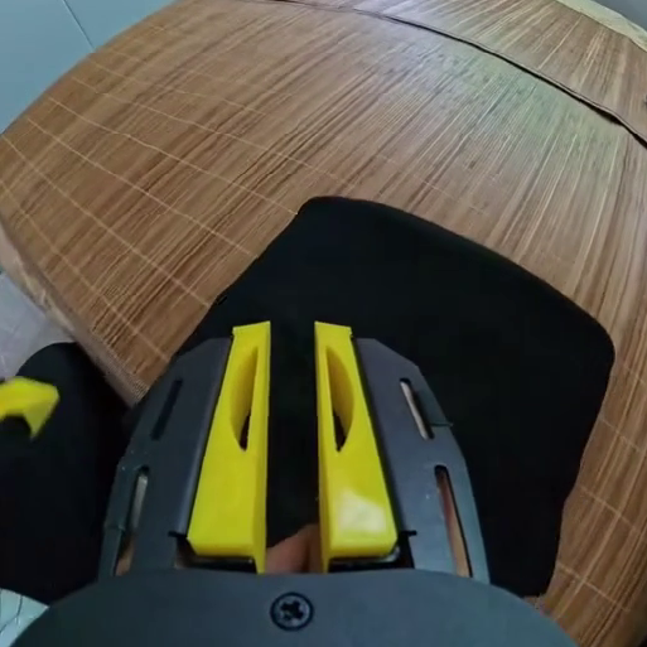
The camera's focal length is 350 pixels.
Please tell me whether the spot at (198,163) or the spot at (151,92) is farther from the camera. the spot at (151,92)
How far off is the spot at (495,160) from whoever took this picture (mm)? ~477 millimetres
Determine the distance from the spot at (151,92) to the spot at (389,177). Use mm. ~565 millimetres
